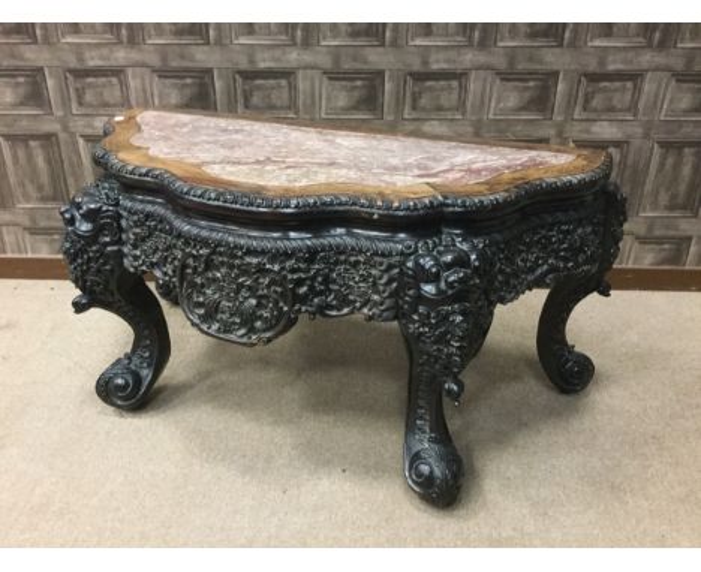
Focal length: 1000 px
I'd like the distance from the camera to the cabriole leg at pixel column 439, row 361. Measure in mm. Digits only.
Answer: 2559
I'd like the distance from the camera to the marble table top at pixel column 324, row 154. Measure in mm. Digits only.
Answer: 2814
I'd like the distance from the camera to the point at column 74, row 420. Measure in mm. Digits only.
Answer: 3068
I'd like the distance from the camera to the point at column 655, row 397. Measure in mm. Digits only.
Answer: 3204
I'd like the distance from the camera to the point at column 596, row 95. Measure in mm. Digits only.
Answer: 3551
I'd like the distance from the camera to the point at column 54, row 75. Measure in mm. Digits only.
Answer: 3588
